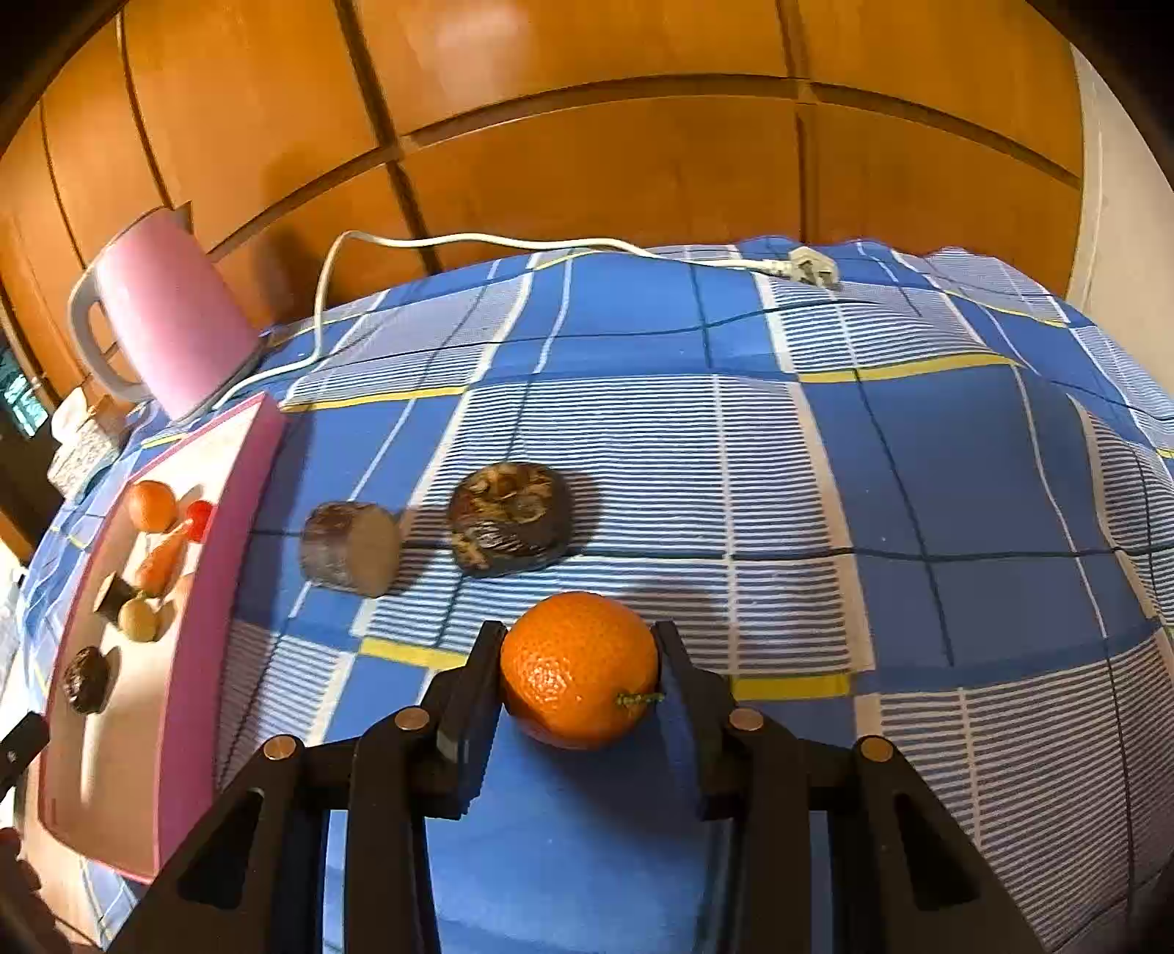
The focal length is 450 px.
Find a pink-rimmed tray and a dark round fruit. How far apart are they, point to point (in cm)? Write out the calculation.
Pink-rimmed tray: at (213, 573), depth ≈ 15.9 cm
Dark round fruit: at (511, 529), depth ≈ 14.7 cm
Offset in the image plane ≈ 15.0 cm
Depth offset = 15.9 − 14.7 = 1.2 cm
Straight-line distance = √(offset in the image plane² + depth offset²) = √(15.0² + 1.2²) = 15.0 cm
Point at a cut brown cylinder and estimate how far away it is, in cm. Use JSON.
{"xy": [349, 547], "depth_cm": 14.3}
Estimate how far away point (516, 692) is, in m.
0.091
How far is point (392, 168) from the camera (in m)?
0.333
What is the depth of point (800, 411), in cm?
18.6
